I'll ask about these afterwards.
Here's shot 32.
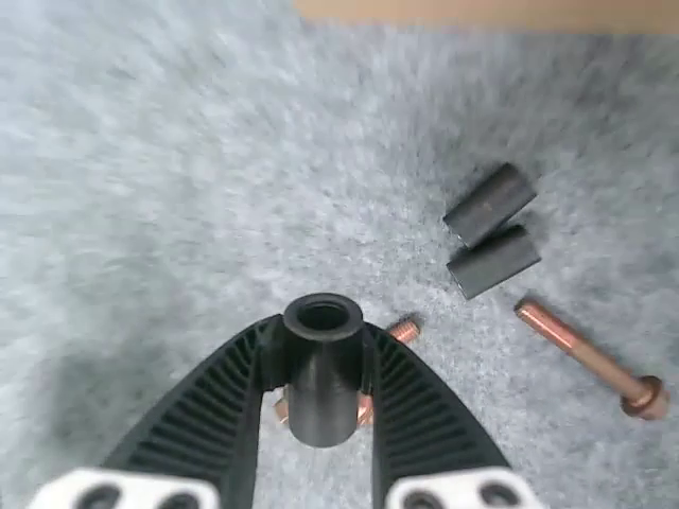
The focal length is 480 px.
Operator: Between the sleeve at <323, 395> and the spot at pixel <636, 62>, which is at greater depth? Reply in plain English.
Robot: Looking at the sleeve at <323, 395> and the spot at pixel <636, 62>, the one further back is the spot at pixel <636, 62>.
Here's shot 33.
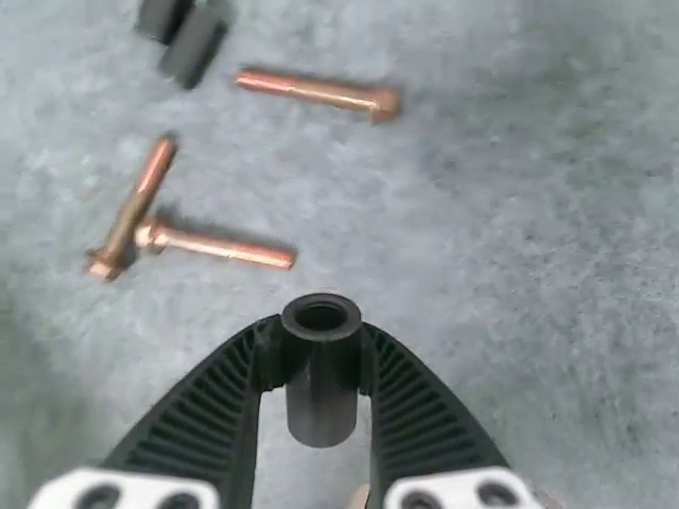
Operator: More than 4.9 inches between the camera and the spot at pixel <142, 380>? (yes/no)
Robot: Yes.
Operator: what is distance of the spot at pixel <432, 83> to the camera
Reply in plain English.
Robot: The distance from the camera to the spot at pixel <432, 83> is 8.6 inches.
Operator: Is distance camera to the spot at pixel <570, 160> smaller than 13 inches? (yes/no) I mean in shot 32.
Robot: Yes.
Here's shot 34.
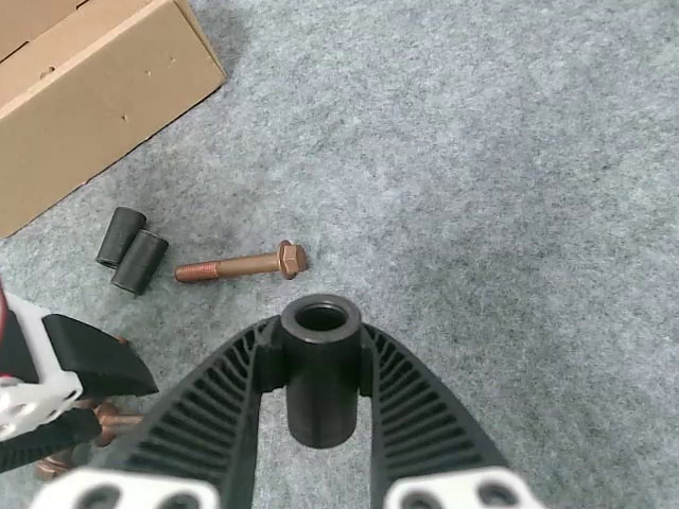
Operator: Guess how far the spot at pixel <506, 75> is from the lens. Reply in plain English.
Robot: The picture puts the spot at pixel <506, 75> at a depth of 10.7 inches.
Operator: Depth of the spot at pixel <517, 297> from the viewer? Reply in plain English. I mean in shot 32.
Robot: The picture puts the spot at pixel <517, 297> at a depth of 8.3 inches.
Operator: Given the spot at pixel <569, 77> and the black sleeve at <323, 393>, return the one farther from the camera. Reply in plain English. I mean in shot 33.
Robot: When the spot at pixel <569, 77> and the black sleeve at <323, 393> are compared by camera distance, the farther is the spot at pixel <569, 77>.
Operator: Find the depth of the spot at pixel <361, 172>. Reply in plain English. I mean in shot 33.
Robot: The spot at pixel <361, 172> lies at roughly 8.9 inches from the camera.
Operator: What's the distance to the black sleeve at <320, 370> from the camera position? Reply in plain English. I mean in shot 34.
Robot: The distance between the camera and the black sleeve at <320, 370> comes out to 4.6 inches.
